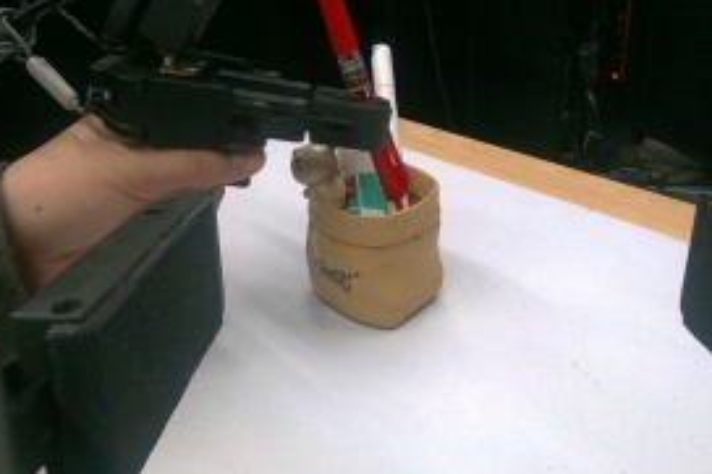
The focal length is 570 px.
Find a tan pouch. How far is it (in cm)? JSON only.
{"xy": [373, 255], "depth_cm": 31.0}
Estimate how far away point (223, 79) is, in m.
0.295
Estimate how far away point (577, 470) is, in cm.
24.4
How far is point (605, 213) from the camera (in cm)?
47.9
